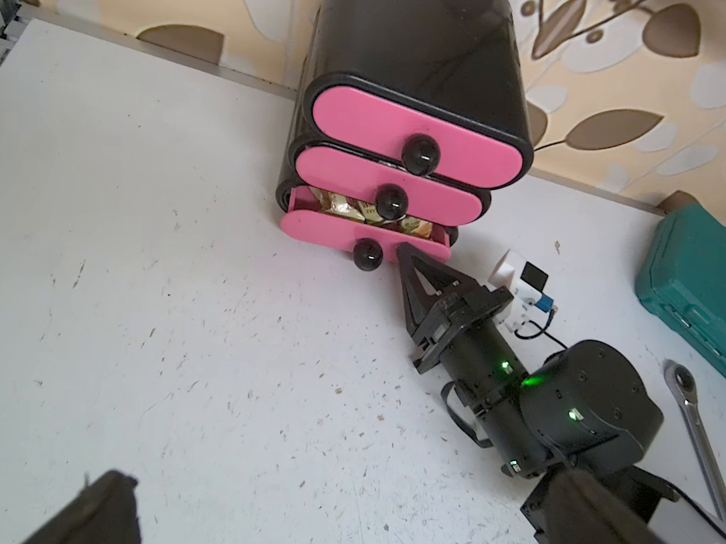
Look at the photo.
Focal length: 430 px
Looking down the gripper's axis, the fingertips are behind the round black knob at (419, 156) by 26 centimeters.
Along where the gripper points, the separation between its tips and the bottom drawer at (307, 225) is 32 centimeters.
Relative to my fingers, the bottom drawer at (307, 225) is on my left.
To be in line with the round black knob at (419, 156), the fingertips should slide 6 centimeters right.
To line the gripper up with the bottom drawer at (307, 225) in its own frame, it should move 4 centimeters left and 8 centimeters down.
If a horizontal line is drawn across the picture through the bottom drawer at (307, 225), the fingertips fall below it.
